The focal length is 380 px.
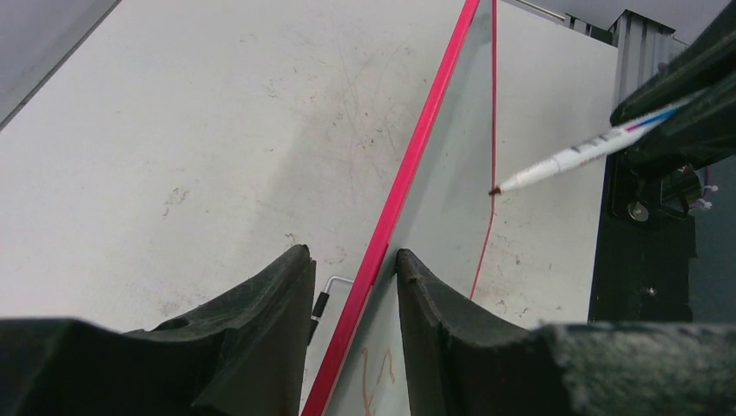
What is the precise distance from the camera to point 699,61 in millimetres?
169

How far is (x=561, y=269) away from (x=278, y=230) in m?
0.342

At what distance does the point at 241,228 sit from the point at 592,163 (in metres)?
0.475

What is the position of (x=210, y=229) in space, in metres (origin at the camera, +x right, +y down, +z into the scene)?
(-0.170, 0.018, 0.410)

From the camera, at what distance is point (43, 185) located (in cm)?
40.1

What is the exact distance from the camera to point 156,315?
372mm

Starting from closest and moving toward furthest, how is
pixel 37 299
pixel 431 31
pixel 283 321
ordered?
1. pixel 283 321
2. pixel 37 299
3. pixel 431 31

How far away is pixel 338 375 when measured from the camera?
0.113 meters

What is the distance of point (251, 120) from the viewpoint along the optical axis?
465 mm

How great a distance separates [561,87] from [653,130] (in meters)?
0.451

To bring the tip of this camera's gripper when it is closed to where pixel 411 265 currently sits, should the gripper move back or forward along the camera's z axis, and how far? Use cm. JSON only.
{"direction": "back", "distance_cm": 3.1}

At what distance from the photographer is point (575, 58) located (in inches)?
23.26

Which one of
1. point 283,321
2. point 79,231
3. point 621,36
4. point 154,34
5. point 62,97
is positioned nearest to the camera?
point 283,321

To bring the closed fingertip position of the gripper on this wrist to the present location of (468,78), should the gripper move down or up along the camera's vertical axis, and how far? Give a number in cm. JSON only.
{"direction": "up", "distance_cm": 8.8}

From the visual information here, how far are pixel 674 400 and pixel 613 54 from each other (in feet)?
2.445

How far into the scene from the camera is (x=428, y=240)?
0.181m

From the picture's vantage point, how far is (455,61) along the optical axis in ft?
0.553

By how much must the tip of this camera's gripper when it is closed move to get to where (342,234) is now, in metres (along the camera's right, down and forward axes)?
(-0.022, 0.008, 0.281)

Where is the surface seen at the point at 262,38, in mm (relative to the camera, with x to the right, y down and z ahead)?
(-142, -239, 512)

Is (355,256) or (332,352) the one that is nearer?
(332,352)

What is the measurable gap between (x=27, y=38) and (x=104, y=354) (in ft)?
2.009

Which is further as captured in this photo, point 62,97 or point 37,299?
point 62,97

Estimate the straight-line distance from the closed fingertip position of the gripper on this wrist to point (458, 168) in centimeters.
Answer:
9.4

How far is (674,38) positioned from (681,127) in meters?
0.681

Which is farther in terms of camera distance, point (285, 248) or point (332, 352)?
point (285, 248)

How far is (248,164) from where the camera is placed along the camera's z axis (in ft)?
1.455

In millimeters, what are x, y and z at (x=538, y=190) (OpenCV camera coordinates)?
(227, -30, 491)
